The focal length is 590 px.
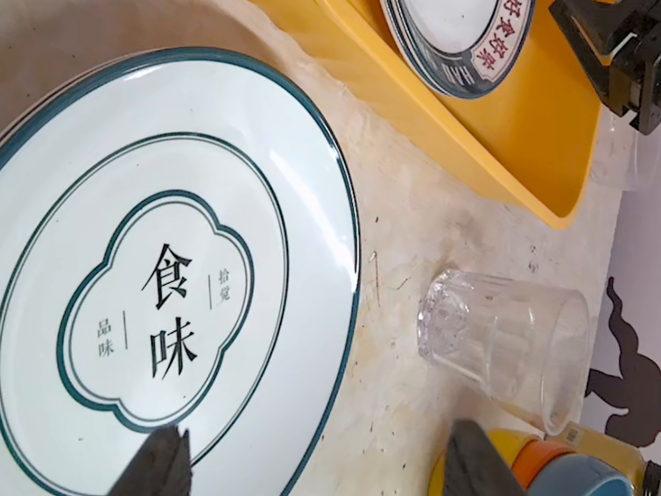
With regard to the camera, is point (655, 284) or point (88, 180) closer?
point (88, 180)

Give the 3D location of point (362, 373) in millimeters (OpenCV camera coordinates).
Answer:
(19, 67, 380)

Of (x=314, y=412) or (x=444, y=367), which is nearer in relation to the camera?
(x=314, y=412)

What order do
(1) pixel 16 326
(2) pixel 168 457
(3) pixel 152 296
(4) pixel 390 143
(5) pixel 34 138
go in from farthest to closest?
(4) pixel 390 143
(3) pixel 152 296
(1) pixel 16 326
(5) pixel 34 138
(2) pixel 168 457

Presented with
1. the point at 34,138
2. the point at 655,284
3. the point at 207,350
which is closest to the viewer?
the point at 34,138

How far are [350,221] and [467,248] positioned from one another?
194 mm

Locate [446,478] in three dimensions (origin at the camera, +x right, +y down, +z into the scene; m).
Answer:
(0.018, 0.033, 0.103)

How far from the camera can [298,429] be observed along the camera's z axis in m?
0.30

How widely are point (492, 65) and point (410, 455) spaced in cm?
25.7

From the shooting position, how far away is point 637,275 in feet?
2.75

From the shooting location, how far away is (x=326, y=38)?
227 millimetres

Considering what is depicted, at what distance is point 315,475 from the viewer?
1.183 feet

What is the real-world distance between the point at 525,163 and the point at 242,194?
272mm

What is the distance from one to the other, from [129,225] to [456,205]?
27.9 centimetres

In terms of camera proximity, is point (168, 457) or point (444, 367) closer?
point (168, 457)

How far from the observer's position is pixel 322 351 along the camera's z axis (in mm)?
304

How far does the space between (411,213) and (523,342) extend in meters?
0.10

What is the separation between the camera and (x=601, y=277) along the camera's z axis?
77.3 cm

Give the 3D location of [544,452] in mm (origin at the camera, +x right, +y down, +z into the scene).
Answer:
(144, 124, 438)

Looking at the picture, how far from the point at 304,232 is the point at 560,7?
26.0cm

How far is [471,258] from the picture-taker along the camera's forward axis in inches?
18.64

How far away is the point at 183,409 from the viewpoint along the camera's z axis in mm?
258

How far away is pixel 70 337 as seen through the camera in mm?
210
